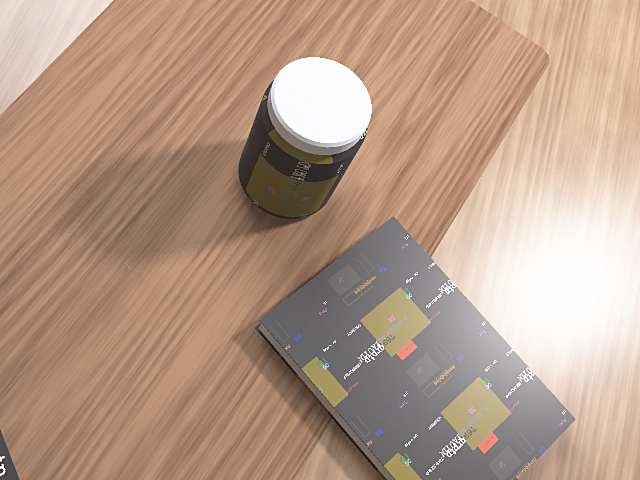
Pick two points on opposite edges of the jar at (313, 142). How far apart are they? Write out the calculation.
Actual span ≈ 7.3 cm
Edges: (254, 120), (353, 157)
Span in pixels = √((353 − 254)² + (157 − 120)²) = 106 px
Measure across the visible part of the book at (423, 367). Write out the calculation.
Actual span ≈ 13.8 cm
Edges: (347, 436), (482, 315)
Span in pixels = √((482 − 347)² + (436 − 315)²) = 181 px
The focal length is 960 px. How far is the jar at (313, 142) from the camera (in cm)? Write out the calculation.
Depth = focal length × actual span / span in pixels = 960 × 7.3 / 106 = 66.1 cm
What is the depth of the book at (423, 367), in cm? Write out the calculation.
Depth = focal length × actual span / span in pixels = 960 × 13.8 / 181 = 73.2 cm
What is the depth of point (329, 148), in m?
0.631
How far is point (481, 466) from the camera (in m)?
0.670
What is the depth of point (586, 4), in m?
0.896
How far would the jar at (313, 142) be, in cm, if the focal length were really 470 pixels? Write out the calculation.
Depth = focal length × actual span / span in pixels = 470 × 7.3 / 106 = 32.4 cm
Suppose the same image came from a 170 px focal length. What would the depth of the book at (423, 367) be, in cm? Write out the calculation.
Depth = focal length × actual span / span in pixels = 170 × 13.8 / 181 = 13.0 cm
